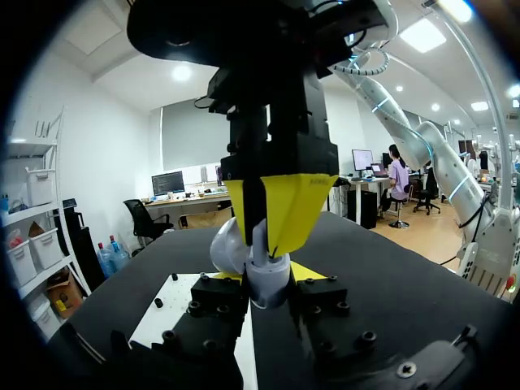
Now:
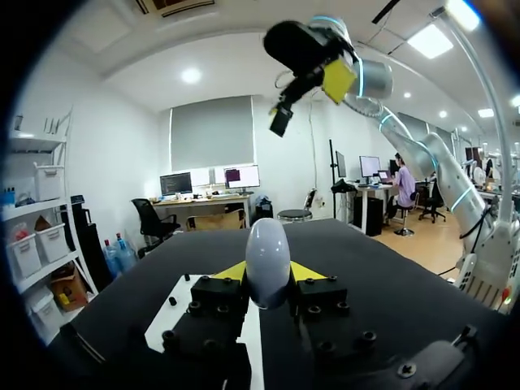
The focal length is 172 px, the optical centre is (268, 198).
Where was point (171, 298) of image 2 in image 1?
[156, 299]
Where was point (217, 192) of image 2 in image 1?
[209, 190]
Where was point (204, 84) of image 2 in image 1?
[194, 82]
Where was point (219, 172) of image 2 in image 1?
[211, 170]
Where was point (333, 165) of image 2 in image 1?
hidden
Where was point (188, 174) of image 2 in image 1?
[179, 173]
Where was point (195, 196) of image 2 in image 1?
[187, 195]
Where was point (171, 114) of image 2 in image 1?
[162, 113]
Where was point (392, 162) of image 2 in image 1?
[384, 155]
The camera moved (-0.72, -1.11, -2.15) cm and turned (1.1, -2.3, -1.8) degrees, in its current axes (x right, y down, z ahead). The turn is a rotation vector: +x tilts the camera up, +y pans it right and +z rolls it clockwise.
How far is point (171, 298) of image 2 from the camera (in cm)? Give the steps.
Same point in image 1: (156, 299)
Lens distortion: too large to triangulate
Depth ≈ 20.8 cm
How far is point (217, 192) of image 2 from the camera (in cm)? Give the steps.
Same point in image 1: (209, 190)
Lens distortion: small
Corrected for the turn = (209, 190) rotated by (-1.1, 2.3, 1.8) degrees = (217, 192)
Shift in x = 217 - 217 = 0 px, too small to triangulate
Depth ≈ 259.9 cm
